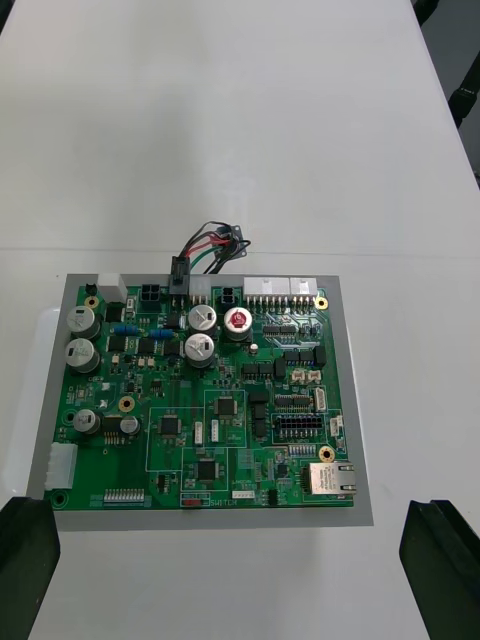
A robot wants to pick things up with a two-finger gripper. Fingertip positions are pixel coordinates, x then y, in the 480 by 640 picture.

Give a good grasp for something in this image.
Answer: [[61, 353], [109, 362]]

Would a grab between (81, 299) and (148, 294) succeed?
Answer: Yes

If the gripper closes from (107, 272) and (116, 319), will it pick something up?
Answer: Yes

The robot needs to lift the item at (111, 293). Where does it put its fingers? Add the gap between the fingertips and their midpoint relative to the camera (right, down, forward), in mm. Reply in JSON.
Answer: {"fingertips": [[115, 266], [118, 322]], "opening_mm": 43, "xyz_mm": [-79, -18, 265]}

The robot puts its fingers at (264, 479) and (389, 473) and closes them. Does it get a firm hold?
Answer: Yes

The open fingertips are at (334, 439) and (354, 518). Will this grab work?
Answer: Yes

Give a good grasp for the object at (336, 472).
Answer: [[324, 444], [331, 516]]

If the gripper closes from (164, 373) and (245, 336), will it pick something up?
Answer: No

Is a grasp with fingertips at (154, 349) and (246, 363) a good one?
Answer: Yes

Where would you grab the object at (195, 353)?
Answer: [[202, 383], [203, 299]]

